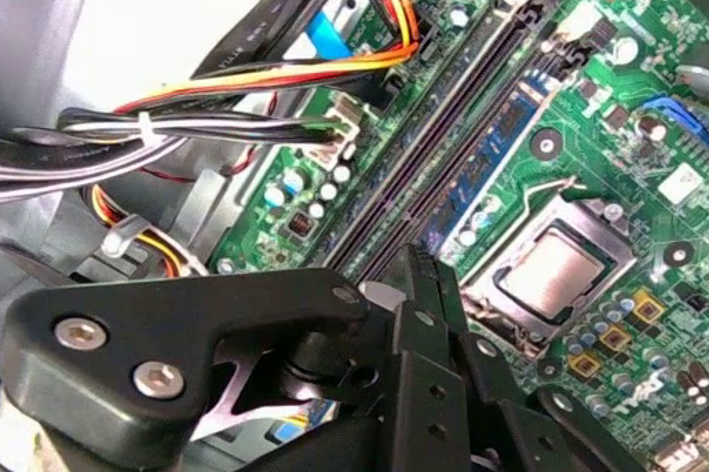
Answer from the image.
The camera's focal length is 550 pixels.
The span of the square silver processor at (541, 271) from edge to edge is 0.064 m.
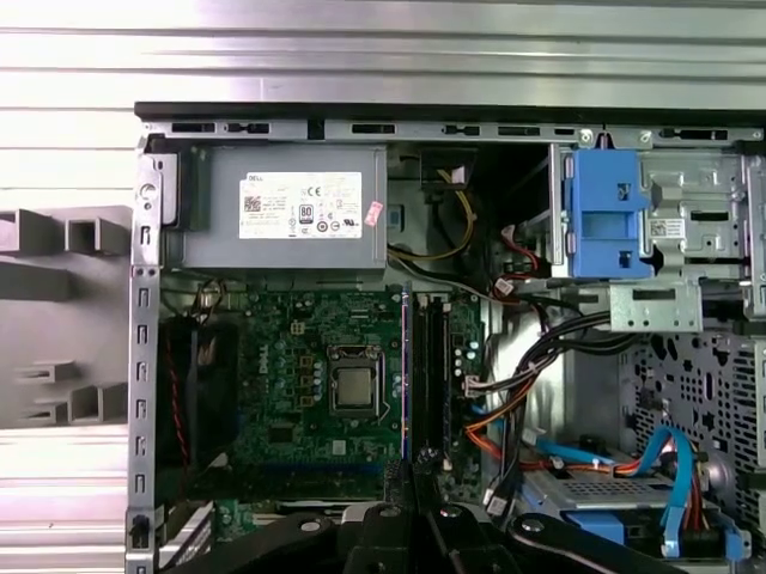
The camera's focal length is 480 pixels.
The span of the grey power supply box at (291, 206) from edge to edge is 0.079 m.
